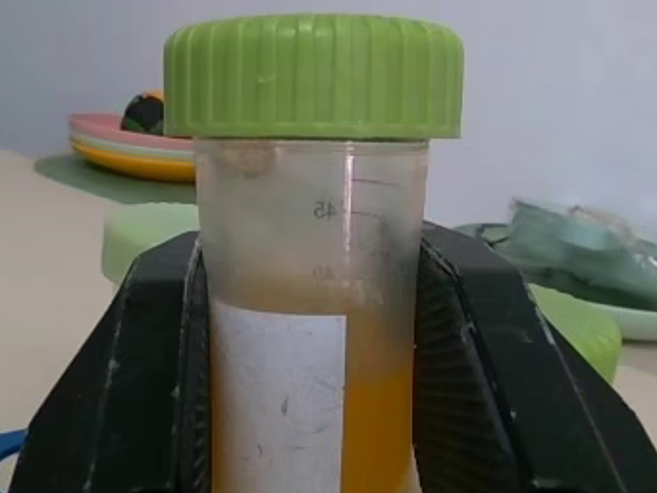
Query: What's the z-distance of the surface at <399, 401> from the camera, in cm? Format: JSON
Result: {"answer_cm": 8.8}
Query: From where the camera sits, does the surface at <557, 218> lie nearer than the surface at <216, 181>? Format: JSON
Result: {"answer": false}
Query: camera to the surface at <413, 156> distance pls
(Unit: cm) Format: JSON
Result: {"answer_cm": 8.2}
